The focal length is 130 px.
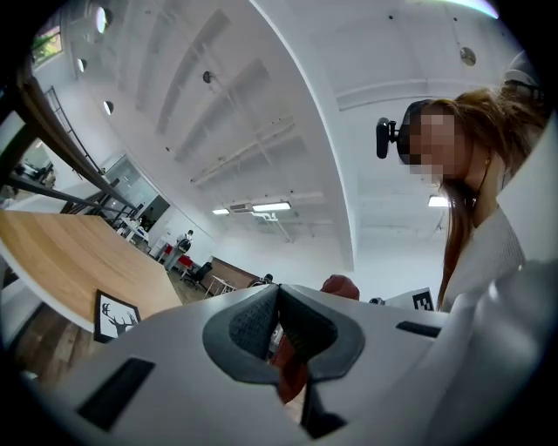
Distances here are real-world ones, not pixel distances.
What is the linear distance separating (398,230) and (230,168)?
16.882ft

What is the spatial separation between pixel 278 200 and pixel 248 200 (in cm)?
148.7

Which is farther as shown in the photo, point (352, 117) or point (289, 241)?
point (289, 241)

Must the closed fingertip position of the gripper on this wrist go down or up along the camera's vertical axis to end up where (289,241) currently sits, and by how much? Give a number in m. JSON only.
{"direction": "down", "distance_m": 0.659}

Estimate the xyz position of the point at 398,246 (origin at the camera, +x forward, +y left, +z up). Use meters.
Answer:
(2.521, -2.949, -0.621)

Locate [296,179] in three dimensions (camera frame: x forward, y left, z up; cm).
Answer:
(318.9, -45.7, 106.4)

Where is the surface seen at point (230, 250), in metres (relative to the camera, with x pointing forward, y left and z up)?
(5.913, 2.201, -1.358)

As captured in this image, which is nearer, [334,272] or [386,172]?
[386,172]

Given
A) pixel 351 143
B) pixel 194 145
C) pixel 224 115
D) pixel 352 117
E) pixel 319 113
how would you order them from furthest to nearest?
pixel 194 145 → pixel 224 115 → pixel 351 143 → pixel 352 117 → pixel 319 113

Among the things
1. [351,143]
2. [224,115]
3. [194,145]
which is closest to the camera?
[351,143]

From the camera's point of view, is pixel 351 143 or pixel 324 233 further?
pixel 324 233

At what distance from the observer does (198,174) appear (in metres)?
5.088

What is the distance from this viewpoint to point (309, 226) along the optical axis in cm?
411.6

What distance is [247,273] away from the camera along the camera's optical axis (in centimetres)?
465.8

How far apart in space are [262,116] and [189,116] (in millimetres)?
2596

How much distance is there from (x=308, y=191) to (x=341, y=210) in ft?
6.238

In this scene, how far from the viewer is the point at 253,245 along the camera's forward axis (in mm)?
5418

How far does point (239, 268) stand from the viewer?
4952 millimetres

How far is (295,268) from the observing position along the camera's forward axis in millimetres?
3895

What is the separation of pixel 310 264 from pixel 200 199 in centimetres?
604.7

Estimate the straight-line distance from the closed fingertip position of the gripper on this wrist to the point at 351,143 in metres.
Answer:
2.726

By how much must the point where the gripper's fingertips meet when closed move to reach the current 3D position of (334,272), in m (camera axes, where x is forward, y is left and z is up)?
(3.123, -1.501, -1.301)

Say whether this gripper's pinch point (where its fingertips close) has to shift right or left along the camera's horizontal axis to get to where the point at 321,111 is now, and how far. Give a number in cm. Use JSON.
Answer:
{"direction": "right", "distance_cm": 35.3}

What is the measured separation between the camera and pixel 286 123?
217.9 centimetres

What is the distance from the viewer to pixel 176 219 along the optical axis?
17.670ft

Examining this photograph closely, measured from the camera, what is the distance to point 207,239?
21.246 feet

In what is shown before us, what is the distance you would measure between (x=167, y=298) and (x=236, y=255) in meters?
5.128
